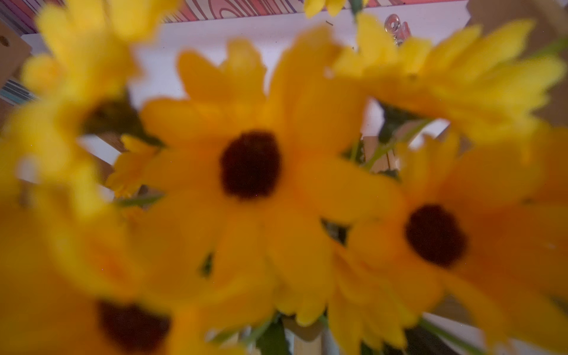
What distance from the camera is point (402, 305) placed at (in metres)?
0.049

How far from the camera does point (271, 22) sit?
0.334 meters

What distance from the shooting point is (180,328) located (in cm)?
4.6

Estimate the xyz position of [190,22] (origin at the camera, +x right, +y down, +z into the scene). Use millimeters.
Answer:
(-154, -264, 364)

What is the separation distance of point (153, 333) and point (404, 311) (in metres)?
0.069

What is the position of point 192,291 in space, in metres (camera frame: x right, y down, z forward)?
(-0.020, 0.026, 0.048)

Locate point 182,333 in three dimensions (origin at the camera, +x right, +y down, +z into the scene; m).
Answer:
(-0.021, 0.034, 0.046)

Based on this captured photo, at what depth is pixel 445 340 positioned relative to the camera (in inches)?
2.90

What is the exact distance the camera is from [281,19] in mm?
333

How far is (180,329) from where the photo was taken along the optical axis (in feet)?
0.150

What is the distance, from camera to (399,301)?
0.161 feet

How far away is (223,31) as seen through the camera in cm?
34.0

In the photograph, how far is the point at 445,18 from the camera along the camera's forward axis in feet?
0.942
